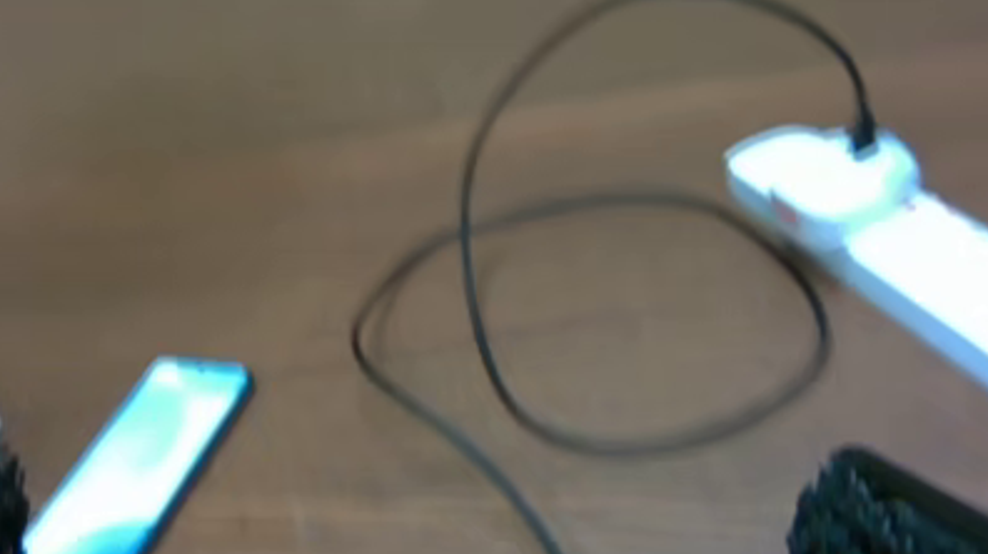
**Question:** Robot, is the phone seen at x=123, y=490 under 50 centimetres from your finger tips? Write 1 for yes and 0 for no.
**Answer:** 1

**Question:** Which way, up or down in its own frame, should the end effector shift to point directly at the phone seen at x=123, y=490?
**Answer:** down

